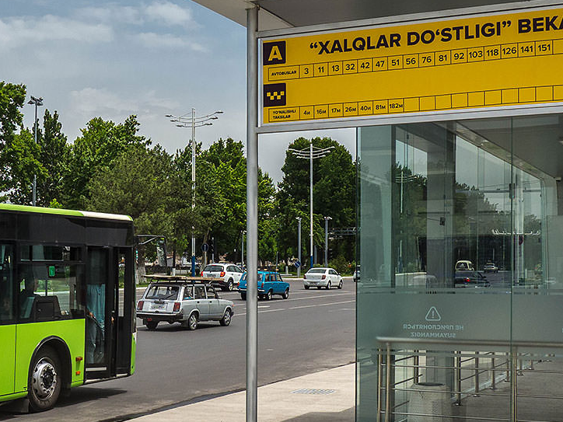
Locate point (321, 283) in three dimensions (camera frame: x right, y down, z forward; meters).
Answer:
(2.45, 4.53, 66.19)

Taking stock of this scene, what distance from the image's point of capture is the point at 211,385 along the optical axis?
55.6 feet

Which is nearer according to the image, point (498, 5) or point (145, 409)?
point (498, 5)

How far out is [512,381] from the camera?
372 inches

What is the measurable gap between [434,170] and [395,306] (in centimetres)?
134

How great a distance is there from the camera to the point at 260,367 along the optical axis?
66.3 ft

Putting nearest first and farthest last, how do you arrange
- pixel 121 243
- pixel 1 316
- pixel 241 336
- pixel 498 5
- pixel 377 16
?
pixel 498 5 → pixel 377 16 → pixel 1 316 → pixel 121 243 → pixel 241 336

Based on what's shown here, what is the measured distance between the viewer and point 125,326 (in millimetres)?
15137

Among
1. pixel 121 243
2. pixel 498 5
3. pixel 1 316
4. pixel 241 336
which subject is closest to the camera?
pixel 498 5

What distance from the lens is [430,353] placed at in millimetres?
9834

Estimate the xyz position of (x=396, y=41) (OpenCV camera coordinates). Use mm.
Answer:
(724, -1082, 6726)

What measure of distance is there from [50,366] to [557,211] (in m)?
7.09

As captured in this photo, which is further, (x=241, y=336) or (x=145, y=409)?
(x=241, y=336)

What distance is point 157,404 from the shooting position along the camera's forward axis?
14.6 metres

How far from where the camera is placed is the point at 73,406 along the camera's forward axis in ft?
46.9

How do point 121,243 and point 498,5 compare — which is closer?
point 498,5

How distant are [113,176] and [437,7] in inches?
2256

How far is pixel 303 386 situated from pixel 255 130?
10.2 meters

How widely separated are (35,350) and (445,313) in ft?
19.4

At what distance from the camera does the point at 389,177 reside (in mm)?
9974

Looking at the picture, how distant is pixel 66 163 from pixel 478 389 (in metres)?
63.5

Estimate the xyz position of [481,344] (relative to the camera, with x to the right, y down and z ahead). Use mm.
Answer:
(1799, 1210, 9728)

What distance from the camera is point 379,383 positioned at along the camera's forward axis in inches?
389
